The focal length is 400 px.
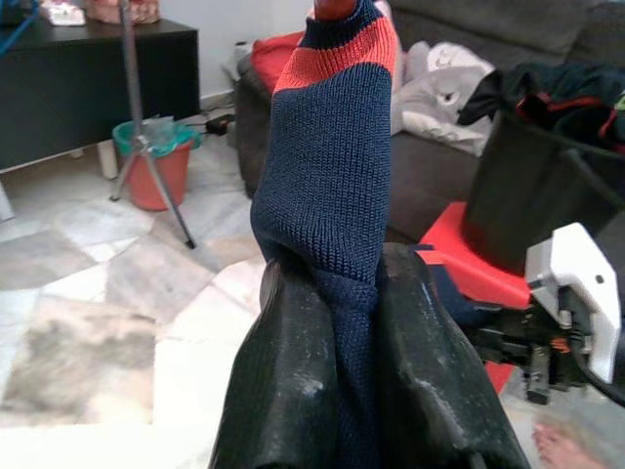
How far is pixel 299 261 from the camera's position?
78 millimetres

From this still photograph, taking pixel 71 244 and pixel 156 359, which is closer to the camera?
pixel 156 359

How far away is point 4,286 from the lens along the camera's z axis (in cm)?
97.3

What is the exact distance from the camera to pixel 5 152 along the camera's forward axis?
101.6 centimetres

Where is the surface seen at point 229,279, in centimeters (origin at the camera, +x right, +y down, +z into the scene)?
(-24.7, 12.8, 113.4)

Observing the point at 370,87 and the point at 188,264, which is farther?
the point at 188,264

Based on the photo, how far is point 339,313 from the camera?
0.069 metres

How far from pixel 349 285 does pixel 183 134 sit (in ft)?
4.291

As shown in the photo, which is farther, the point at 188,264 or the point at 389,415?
the point at 188,264

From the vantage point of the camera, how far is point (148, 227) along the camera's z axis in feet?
4.030

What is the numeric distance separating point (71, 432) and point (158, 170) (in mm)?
670

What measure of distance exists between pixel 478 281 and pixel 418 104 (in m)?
0.604

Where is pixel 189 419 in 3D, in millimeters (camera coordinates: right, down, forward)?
(-266, 390, 829)

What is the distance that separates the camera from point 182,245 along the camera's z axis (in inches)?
47.06

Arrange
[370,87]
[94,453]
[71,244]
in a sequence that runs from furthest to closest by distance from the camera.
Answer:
[71,244] → [94,453] → [370,87]

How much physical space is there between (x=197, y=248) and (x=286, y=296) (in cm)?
118.8

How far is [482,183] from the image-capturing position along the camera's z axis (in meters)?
0.795

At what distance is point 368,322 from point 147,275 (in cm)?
112.6

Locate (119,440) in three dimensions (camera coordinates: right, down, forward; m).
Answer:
(-0.389, 0.406, 0.776)

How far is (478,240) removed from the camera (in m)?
0.823

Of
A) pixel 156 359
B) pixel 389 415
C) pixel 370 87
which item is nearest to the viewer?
pixel 389 415

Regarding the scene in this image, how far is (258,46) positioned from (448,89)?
0.556 metres

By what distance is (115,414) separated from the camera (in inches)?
31.83
